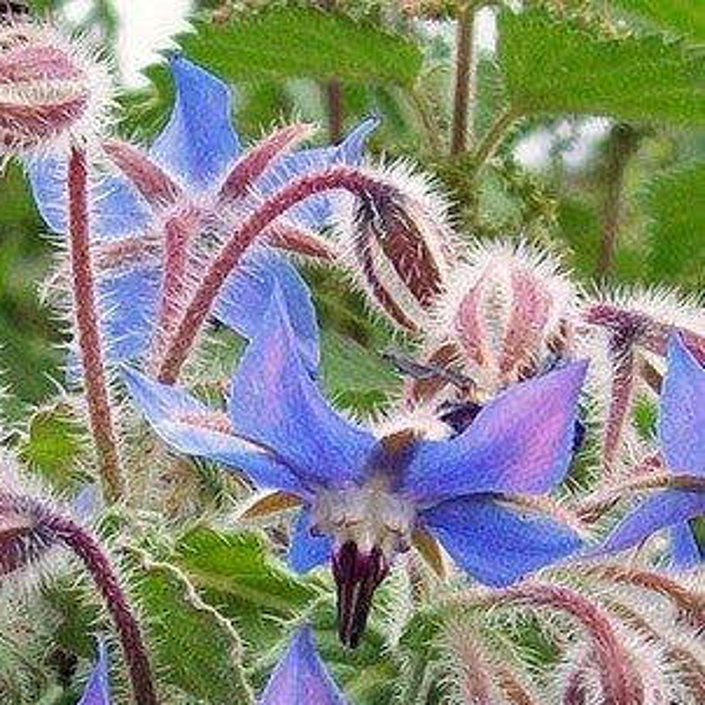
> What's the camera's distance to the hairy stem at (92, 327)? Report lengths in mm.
About 202 mm from the camera.
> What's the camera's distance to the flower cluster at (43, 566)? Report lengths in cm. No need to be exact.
Roughly 19 cm from the viewpoint.
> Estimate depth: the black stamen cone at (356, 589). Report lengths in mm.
Estimated at 183 mm.
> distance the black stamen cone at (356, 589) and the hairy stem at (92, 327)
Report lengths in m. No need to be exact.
My estimate is 0.03 m.
